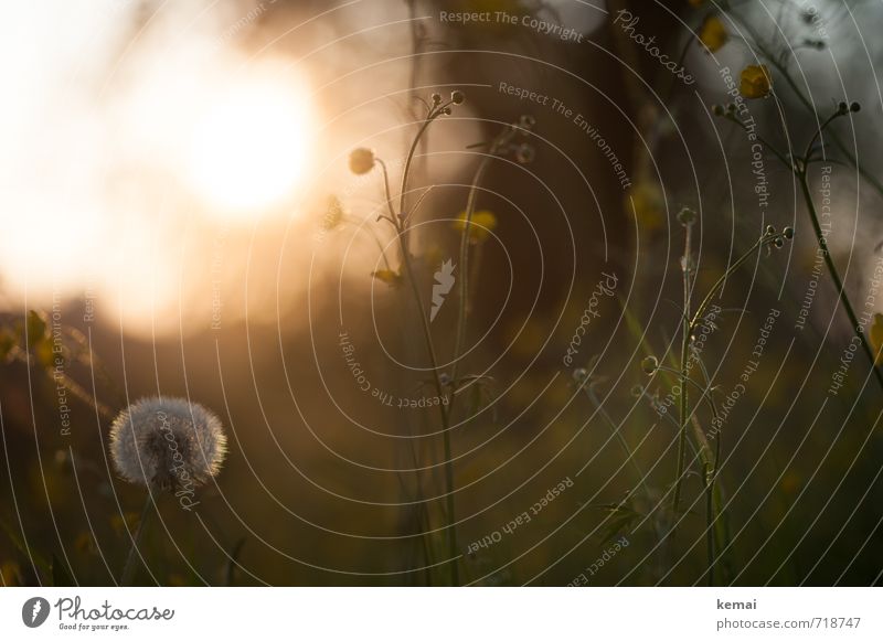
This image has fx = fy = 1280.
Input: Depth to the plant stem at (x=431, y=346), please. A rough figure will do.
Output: As far as I can tell, the plant stem at (x=431, y=346) is 52 cm from the camera.
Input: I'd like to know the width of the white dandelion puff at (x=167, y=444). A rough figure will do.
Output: The width across the white dandelion puff at (x=167, y=444) works out to 4 cm.
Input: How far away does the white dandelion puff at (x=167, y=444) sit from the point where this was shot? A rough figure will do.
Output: From the lens, the white dandelion puff at (x=167, y=444) is about 50 cm away.
